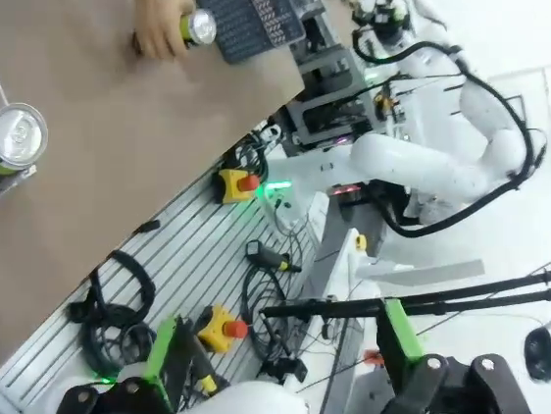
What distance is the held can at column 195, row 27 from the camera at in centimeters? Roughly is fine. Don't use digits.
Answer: Forty-eight centimetres
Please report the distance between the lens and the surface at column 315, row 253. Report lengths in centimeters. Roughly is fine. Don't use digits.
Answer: One hundred twenty-six centimetres
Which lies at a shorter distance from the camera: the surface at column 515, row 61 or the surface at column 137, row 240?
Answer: The surface at column 137, row 240
